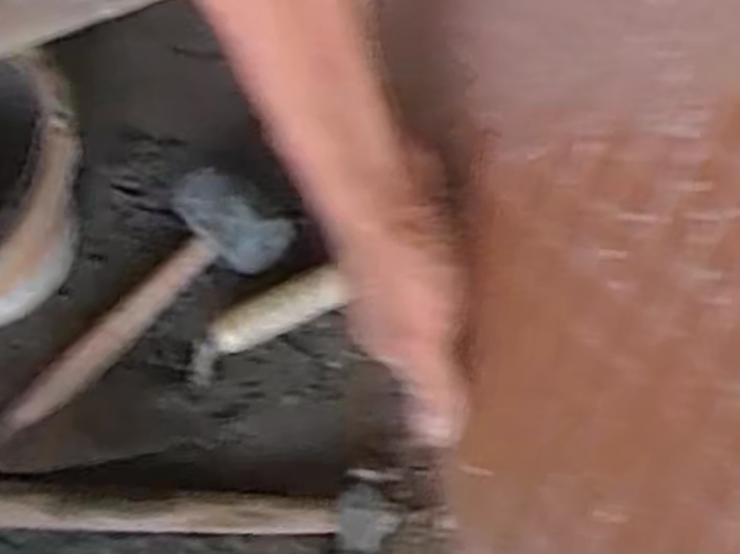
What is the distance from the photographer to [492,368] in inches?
17.47

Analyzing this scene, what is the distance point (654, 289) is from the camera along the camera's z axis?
391 mm

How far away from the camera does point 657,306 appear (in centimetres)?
38.9

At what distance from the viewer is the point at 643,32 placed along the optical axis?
1.304 ft

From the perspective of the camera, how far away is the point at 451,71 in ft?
1.556

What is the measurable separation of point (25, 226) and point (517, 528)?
1.468ft

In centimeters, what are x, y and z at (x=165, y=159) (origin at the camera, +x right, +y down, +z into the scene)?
(-17.8, -10.4, 96.2)

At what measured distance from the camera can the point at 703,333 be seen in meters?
0.374

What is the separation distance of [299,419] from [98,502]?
16.3cm

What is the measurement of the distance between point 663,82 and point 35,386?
0.619m

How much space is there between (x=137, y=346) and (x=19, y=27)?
1.140 ft

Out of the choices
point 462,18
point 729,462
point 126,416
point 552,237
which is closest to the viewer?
point 729,462

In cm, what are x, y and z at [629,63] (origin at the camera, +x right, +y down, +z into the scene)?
(9.8, -8.1, 40.2)

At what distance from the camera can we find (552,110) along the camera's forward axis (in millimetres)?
429

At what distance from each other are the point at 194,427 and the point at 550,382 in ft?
1.573

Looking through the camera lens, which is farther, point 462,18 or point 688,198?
point 462,18

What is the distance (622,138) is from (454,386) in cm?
12.3

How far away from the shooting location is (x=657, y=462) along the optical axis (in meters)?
0.389

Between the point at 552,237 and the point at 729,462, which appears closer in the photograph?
the point at 729,462

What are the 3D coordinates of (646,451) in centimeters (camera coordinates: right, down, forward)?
(10.3, 6.5, 39.2)

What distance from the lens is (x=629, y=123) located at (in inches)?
15.80

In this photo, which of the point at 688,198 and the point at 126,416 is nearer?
the point at 688,198

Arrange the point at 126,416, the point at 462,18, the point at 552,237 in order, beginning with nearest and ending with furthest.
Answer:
the point at 552,237, the point at 462,18, the point at 126,416
